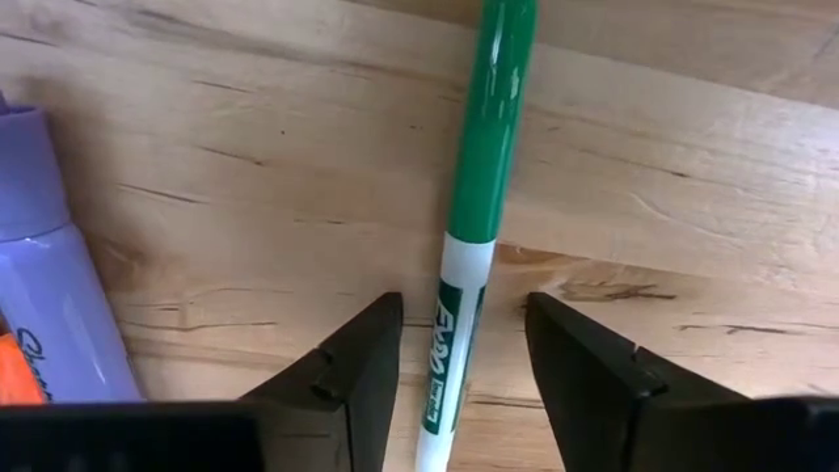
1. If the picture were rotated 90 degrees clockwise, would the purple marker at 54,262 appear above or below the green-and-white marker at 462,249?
above
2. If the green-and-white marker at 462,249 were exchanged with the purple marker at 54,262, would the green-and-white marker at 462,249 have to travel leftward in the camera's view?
yes
